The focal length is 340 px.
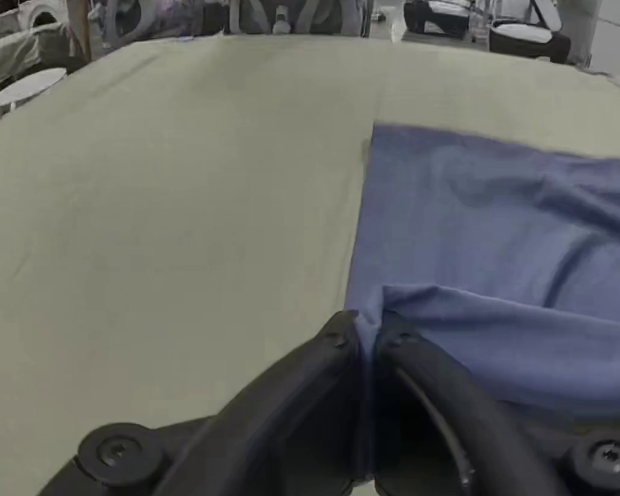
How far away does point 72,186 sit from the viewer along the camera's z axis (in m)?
0.369

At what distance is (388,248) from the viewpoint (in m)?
0.281

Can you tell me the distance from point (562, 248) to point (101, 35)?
167.3 centimetres

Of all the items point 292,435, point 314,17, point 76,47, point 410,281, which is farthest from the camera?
point 76,47

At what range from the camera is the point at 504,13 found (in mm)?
2603

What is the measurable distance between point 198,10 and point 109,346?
1468mm

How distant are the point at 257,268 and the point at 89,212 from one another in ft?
0.700

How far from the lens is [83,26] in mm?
1407

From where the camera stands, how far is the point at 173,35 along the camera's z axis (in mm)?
1231

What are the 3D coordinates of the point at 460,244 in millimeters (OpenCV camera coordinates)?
(129, 1, 277)

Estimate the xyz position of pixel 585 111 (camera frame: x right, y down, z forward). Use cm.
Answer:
(53.9, -24.4, 48.4)

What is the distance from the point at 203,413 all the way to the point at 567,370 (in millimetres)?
198

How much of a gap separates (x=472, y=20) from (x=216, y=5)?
301.2 cm

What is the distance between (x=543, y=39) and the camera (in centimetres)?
187.6

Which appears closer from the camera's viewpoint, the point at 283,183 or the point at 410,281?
the point at 410,281

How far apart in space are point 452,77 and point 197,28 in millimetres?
1185

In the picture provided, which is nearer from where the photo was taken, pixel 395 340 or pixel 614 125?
pixel 395 340

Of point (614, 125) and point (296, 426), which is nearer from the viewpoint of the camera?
point (296, 426)

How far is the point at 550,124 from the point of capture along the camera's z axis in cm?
44.2

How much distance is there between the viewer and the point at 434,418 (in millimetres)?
70

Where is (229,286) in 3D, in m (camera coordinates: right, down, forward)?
(-0.063, 0.031, 0.267)

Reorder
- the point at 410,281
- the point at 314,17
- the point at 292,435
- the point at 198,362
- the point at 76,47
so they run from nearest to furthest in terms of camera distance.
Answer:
the point at 292,435 < the point at 198,362 < the point at 410,281 < the point at 314,17 < the point at 76,47

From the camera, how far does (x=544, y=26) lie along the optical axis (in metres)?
1.956
